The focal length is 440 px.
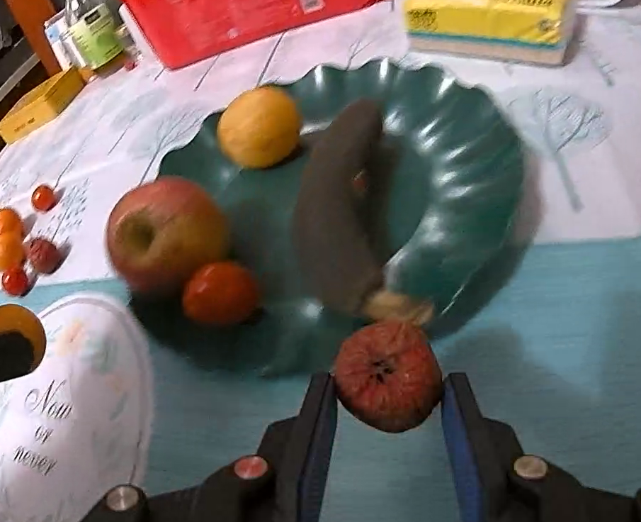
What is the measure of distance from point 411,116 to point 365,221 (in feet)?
0.320

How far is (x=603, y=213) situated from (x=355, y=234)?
133 mm

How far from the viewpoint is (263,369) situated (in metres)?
0.175

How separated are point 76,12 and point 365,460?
2.521ft

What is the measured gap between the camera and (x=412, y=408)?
0.349 feet

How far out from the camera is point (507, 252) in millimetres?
199

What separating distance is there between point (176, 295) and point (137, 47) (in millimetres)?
545

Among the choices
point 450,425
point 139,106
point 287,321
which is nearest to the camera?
point 450,425

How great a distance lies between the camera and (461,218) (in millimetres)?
202

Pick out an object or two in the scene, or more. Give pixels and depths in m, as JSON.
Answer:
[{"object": "tomato", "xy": [219, 291], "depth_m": 0.198}, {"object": "dark banana", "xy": [334, 216], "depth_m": 0.203}, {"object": "yellow citrus", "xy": [260, 128], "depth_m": 0.263}, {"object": "green plate", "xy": [457, 124], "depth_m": 0.242}, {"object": "apple", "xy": [166, 235], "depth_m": 0.202}, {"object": "wrinkled red-brown fruit", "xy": [387, 375], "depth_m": 0.110}]

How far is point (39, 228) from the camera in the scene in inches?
15.15

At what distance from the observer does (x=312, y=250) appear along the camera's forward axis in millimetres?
196

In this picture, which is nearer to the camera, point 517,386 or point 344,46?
point 517,386

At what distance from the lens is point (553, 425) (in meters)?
0.145

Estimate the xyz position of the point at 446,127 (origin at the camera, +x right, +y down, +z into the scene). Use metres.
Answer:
(0.075, -0.082, 0.247)

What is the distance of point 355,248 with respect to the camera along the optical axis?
0.627 feet

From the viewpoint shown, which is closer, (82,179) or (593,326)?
(593,326)

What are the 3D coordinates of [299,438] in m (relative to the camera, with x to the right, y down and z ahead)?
(-0.005, 0.039, 0.089)
